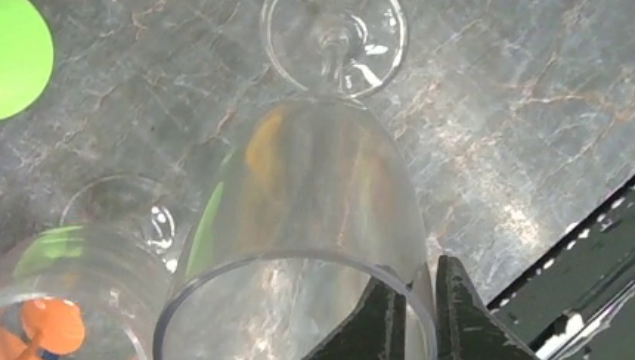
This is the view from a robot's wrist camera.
### How much greater is the camera distance to the surface at (533, 323) than to the surface at (43, 253)? (in centimeters)
by 18.9 cm

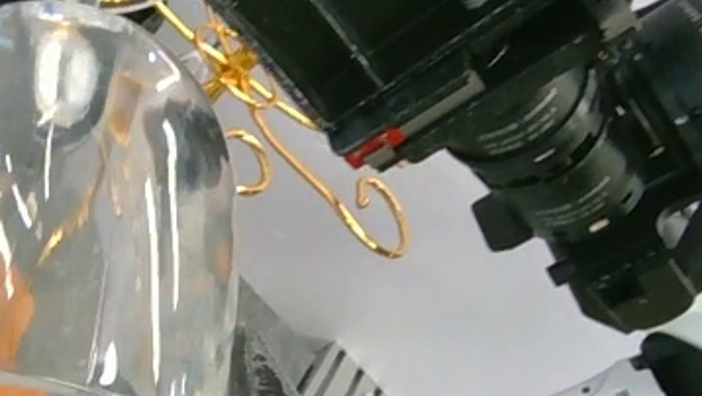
### How much greater is the camera distance to the surface at (316, 108) than to the surface at (146, 257)? (in centimeters)
by 14.5 cm

